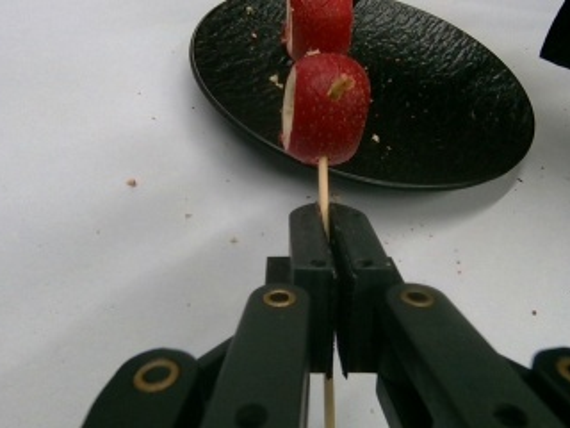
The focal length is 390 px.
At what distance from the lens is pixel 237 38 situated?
241 mm

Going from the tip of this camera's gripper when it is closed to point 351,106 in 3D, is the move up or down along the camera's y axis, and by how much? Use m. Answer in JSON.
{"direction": "up", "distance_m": 0.036}

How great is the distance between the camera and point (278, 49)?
0.817 ft

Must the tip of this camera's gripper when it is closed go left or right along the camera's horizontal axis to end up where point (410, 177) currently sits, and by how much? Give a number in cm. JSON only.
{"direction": "right", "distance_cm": 4.9}

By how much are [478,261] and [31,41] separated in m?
0.284

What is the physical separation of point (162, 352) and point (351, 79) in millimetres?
82

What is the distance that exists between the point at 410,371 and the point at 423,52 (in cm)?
26.9

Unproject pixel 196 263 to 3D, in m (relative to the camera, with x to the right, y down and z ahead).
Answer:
(-0.036, 0.020, 0.158)

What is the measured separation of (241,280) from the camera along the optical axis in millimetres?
156

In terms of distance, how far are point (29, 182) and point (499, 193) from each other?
23.7cm

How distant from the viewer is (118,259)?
0.153 meters

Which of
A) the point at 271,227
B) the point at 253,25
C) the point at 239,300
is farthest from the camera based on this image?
the point at 253,25

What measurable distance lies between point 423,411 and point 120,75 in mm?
233

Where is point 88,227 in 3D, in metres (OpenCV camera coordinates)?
(-0.082, 0.006, 0.160)

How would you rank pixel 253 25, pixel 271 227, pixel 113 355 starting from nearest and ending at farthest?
1. pixel 113 355
2. pixel 271 227
3. pixel 253 25

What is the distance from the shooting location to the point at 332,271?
0.080 metres

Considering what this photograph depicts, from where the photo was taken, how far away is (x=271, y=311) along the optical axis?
0.068 meters

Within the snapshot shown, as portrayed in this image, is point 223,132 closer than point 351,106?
No

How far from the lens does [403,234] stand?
0.184 metres

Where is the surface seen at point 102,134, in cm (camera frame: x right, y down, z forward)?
(-9.3, -4.0, 19.5)

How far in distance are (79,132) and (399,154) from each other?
0.164 m

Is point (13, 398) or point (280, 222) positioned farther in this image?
point (280, 222)

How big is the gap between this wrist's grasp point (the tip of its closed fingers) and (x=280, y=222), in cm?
6.6

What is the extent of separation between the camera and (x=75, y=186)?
0.564 feet

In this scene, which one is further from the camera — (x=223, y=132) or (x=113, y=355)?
(x=223, y=132)

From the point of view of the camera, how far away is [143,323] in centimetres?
13.9

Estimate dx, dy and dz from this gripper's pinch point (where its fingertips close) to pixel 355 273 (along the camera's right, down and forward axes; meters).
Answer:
(0.004, 0.005, -0.036)
